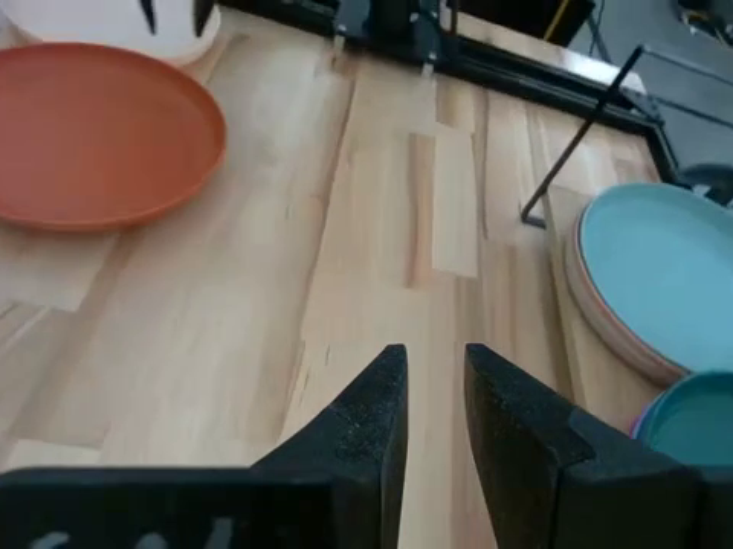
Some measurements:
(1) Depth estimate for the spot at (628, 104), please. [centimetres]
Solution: 64.3 cm.
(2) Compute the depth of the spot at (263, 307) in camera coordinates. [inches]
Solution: 13.8 in.
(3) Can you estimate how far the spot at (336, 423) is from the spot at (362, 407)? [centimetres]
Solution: 0.6 cm.
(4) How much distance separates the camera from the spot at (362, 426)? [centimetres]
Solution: 6.8 cm.
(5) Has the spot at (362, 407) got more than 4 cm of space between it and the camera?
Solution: Yes.
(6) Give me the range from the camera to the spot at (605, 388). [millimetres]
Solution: 323 mm.
